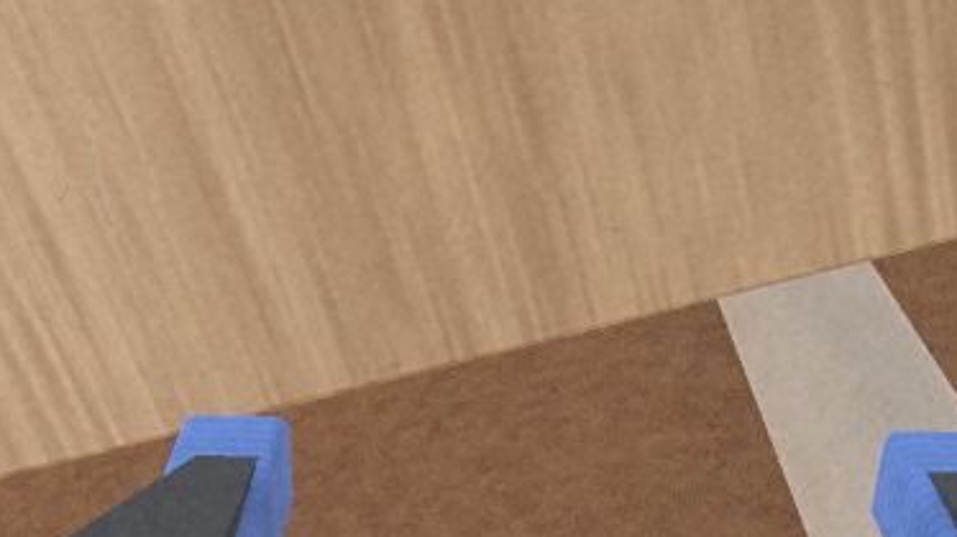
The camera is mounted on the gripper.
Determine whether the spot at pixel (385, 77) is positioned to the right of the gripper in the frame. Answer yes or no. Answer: no
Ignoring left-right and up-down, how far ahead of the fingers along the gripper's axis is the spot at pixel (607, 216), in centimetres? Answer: 11.8 cm
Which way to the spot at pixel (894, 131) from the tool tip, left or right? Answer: right
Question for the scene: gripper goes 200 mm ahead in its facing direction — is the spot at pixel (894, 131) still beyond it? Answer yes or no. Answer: no
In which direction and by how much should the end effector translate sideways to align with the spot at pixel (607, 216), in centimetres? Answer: right 1.2 cm
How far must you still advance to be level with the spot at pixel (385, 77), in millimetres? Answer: 117 mm
